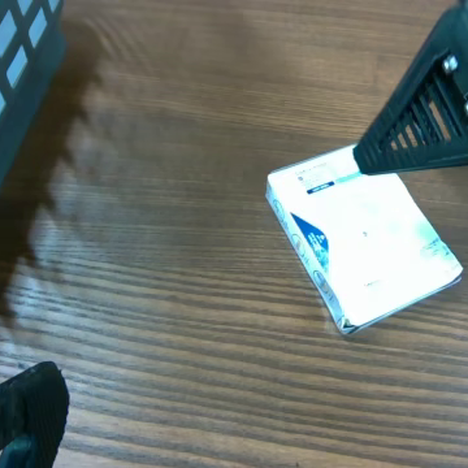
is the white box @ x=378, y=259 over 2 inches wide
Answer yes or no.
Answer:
yes
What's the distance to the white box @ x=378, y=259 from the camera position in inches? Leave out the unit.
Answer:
9.7
